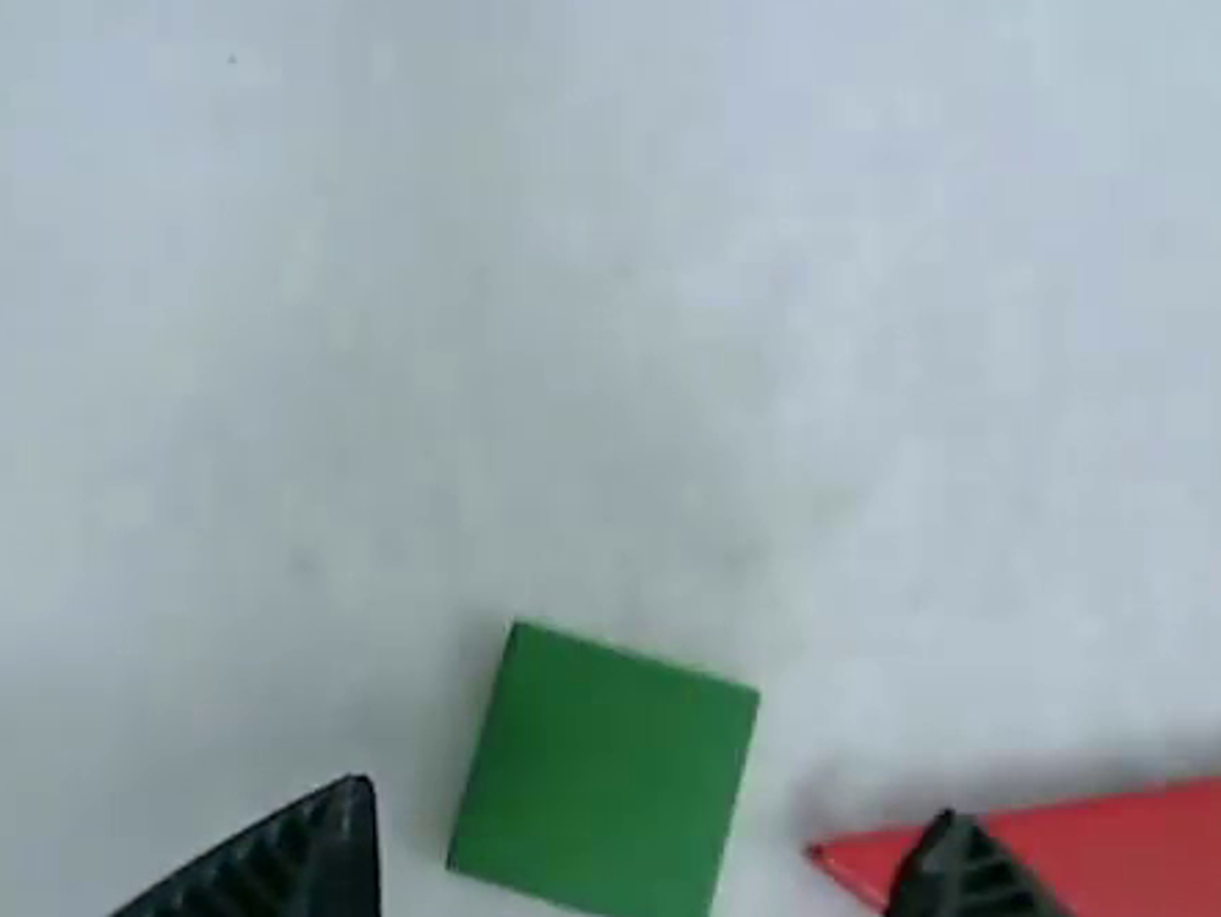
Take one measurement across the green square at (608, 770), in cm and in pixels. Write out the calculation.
True span ≈ 3.6 cm
Opposite edges: (569, 910), (642, 655)
Apparent span = √((642 - 569)² + (910 - 655)²) = 265 px
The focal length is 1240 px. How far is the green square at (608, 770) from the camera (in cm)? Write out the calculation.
Distance = focal length × true span / apparent span = 1240 × 3.6 / 265 = 16.8 cm
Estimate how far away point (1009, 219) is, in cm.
18.6
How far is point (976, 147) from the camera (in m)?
0.187
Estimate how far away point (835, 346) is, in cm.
18.5
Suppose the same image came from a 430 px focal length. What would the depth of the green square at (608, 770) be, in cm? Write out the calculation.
Distance = focal length × true span / apparent span = 430 × 3.6 / 265 = 5.8 cm
